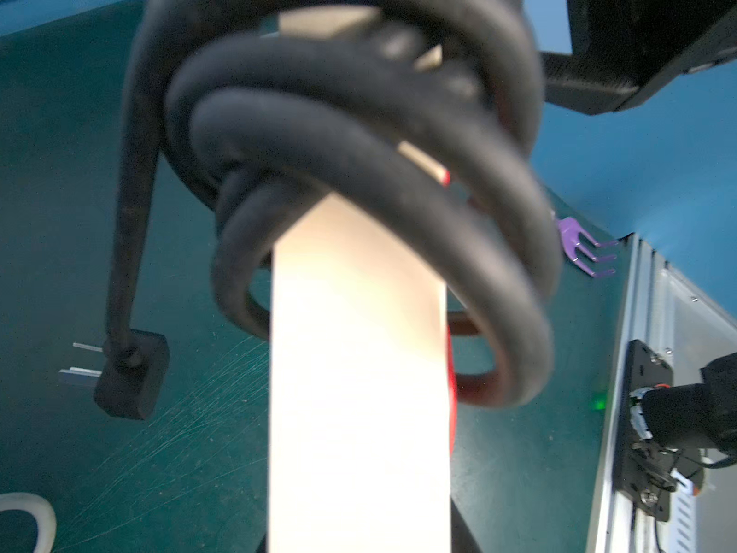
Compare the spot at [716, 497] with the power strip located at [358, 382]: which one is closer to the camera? It looks like the power strip located at [358, 382] is nearer.
